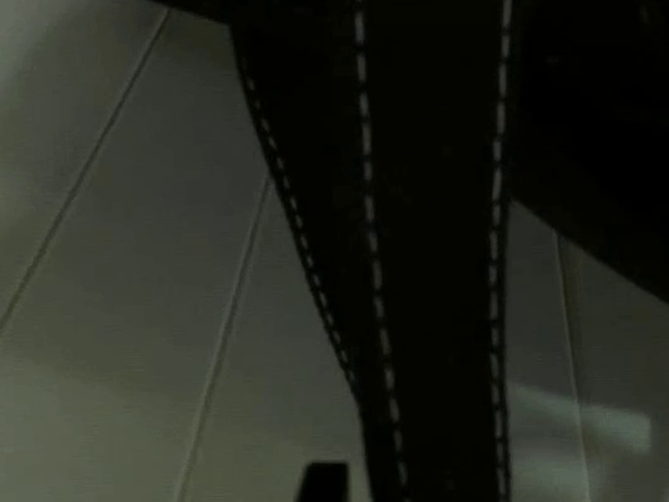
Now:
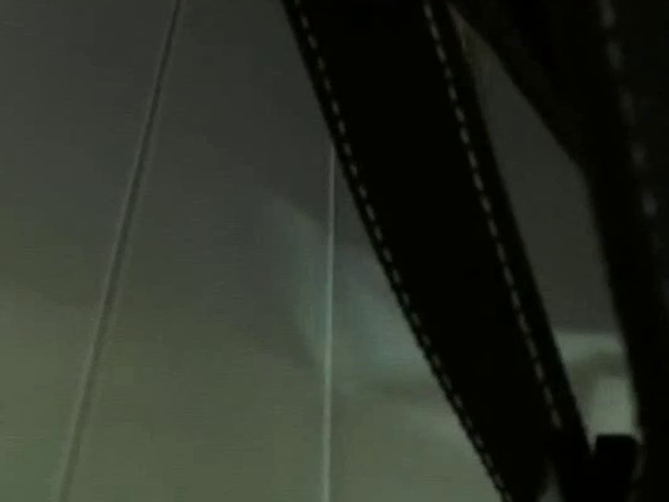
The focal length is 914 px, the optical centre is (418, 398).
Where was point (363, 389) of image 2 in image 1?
out of view
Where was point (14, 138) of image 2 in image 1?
[115, 284]
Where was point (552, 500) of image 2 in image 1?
on the gripper
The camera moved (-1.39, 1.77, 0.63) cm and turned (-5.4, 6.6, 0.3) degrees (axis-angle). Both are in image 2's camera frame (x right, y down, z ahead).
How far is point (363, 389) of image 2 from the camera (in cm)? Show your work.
Same point in image 1: out of view, so can't triangulate
Depth by eye ≈ 34.8 cm
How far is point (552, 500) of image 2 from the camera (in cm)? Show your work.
Same point in image 1: it moves with the camera, so can't triangulate
Depth by eye ≈ 14.9 cm
